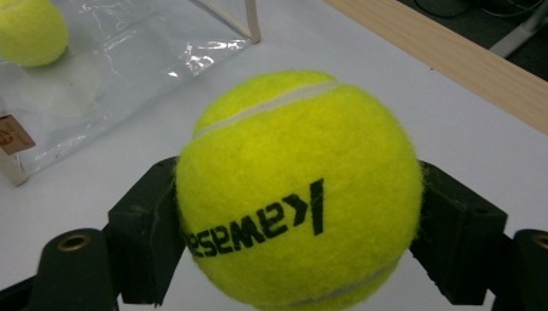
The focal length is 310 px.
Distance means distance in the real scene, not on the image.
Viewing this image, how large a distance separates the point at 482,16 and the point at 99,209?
166.7 centimetres

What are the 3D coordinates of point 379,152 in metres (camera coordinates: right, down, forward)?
(0.023, -0.001, 0.068)

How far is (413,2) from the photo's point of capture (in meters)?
1.42

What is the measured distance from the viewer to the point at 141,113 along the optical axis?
0.880 ft

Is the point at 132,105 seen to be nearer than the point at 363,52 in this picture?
Yes

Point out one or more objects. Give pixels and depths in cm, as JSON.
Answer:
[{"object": "ball", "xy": [299, 194], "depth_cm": 6.4}]

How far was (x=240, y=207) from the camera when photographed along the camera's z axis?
0.07 m

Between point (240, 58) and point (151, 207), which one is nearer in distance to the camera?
point (151, 207)

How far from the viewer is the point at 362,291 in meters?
0.07

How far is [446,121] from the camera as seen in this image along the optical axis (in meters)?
0.27

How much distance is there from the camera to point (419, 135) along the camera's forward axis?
26.5 centimetres

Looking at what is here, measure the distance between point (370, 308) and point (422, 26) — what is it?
32.3cm

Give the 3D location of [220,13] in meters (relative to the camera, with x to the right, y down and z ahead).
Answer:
(-0.059, -0.156, 0.340)

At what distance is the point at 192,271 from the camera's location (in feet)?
0.67

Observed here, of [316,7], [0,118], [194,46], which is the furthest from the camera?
[316,7]

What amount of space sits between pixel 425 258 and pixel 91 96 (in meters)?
0.29

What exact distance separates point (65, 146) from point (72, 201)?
52mm

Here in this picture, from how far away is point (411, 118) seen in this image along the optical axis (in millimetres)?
273
